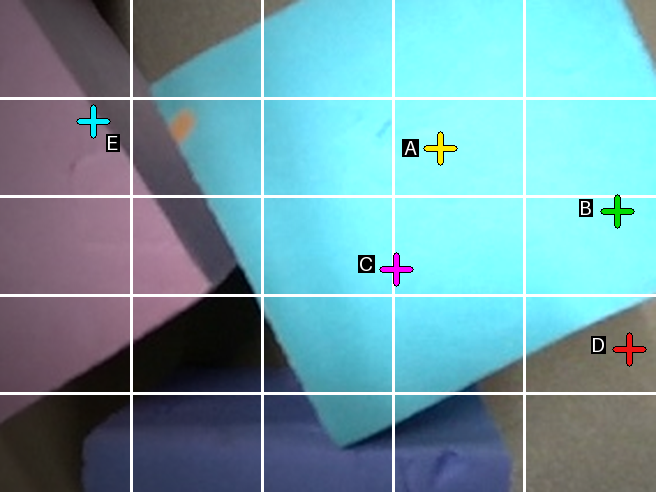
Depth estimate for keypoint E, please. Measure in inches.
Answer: 4.9
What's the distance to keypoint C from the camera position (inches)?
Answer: 4.9
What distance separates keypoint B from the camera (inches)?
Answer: 4.8
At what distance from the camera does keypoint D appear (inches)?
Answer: 7.2
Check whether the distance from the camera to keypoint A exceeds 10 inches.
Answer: No.
